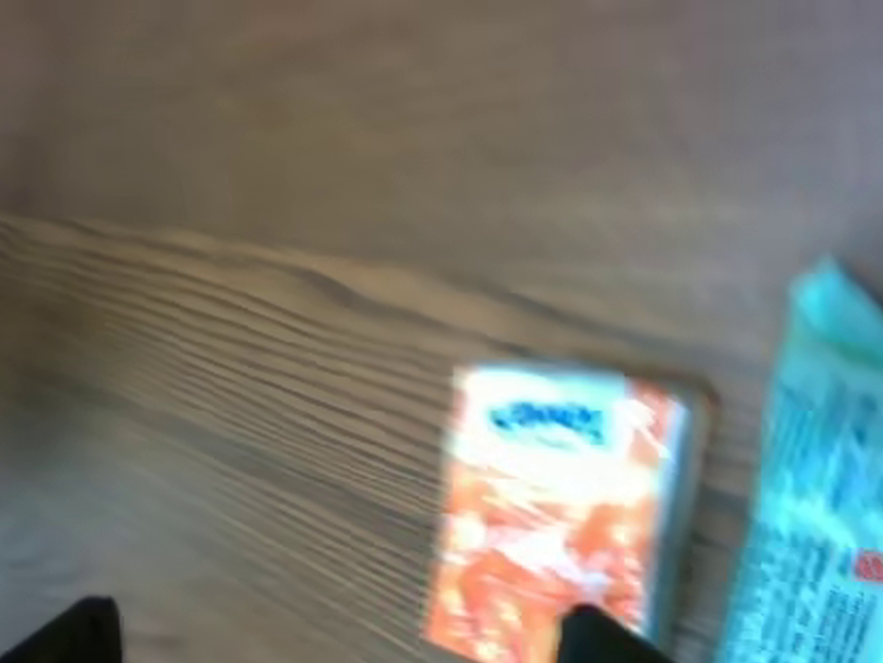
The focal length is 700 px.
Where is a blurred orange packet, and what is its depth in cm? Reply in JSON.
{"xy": [554, 525], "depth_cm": 15.3}
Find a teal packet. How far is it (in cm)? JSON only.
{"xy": [864, 533], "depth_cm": 12.1}
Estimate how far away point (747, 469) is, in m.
0.152
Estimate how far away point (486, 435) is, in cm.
16.3
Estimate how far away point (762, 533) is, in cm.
13.3
